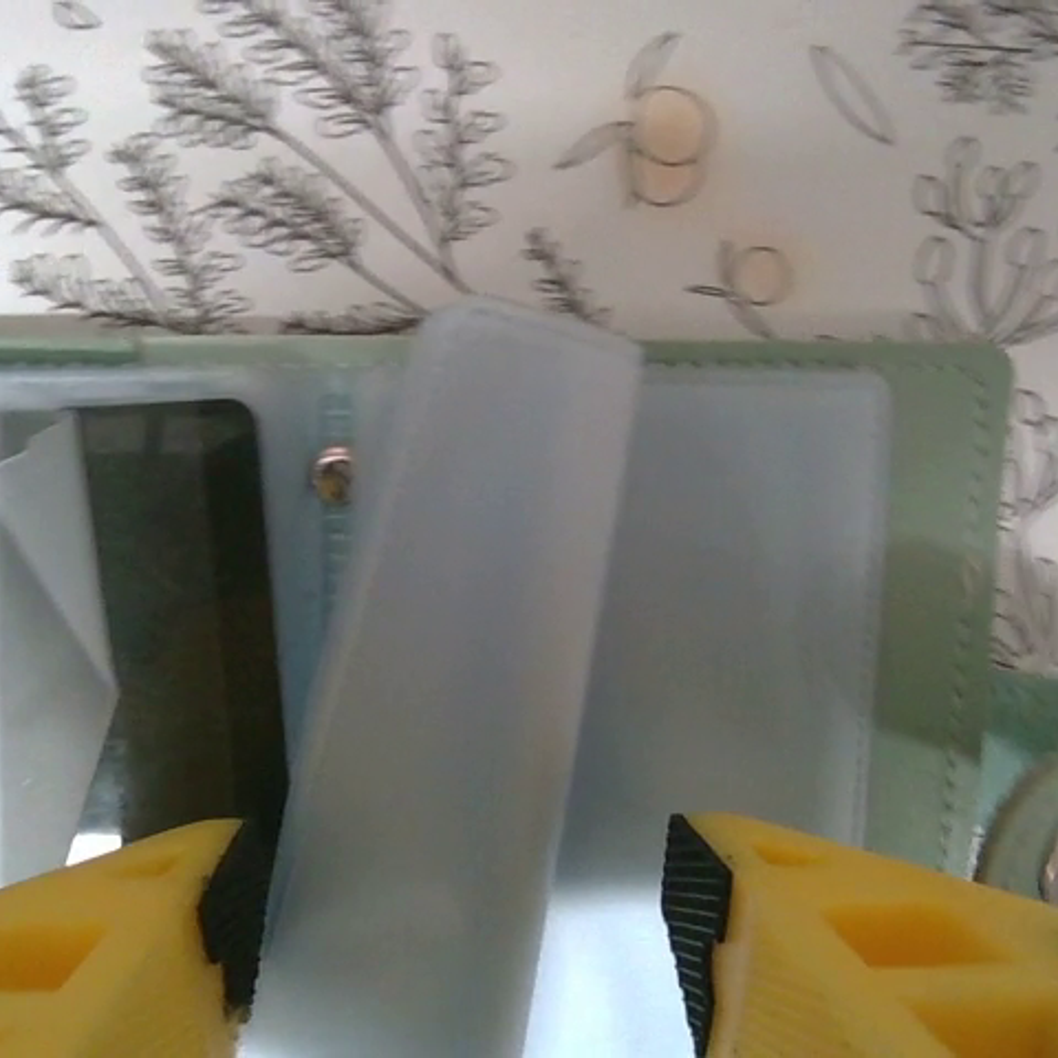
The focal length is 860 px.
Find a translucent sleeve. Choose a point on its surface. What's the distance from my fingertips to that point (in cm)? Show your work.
Where the fingertips would meet: pixel (467, 856), depth ≈ 9.3 cm
Translucent sleeve: pixel (472, 664), depth ≈ 9.9 cm
Forward = object depth − fingertip depth = 9.9 − 9.3 = 0.6 cm
Right of the fingertips ≈ 0.1 cm
Down from the fingertips ≈ -2.0 cm
Distance = √(forward² + right² + down²) = √(0.6² + 0.1² + (-2.0)²) = 2.1 cm
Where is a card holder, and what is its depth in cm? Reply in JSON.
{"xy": [946, 574], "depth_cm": 10.8}
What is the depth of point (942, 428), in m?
0.105
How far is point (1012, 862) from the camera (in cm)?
11.3
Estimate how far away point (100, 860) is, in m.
0.079
